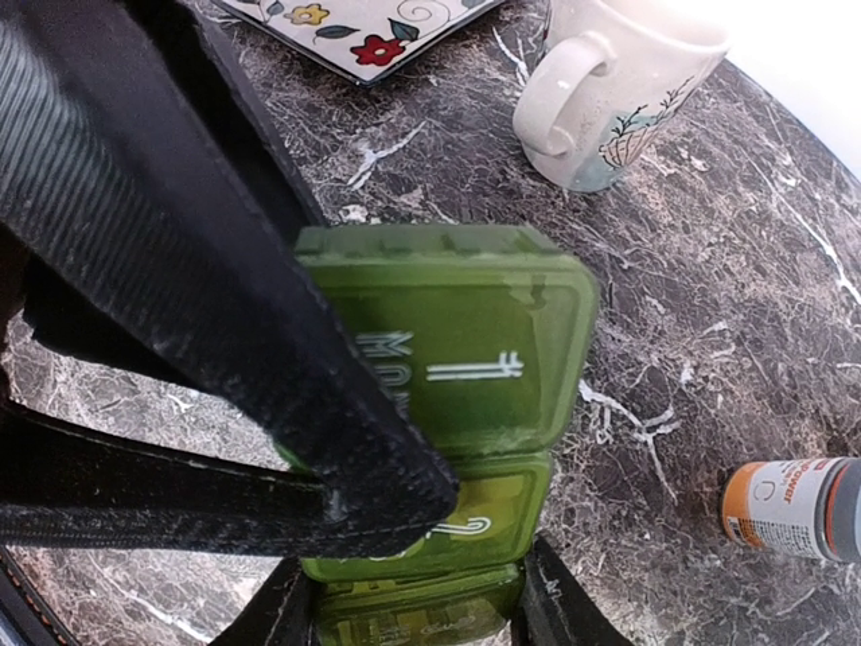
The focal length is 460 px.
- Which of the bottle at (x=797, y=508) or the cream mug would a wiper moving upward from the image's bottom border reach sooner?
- The bottle
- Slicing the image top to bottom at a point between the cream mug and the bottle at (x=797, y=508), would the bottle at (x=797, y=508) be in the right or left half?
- Right
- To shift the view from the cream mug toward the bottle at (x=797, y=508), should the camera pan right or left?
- Right
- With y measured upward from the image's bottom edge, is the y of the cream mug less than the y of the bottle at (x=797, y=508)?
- No
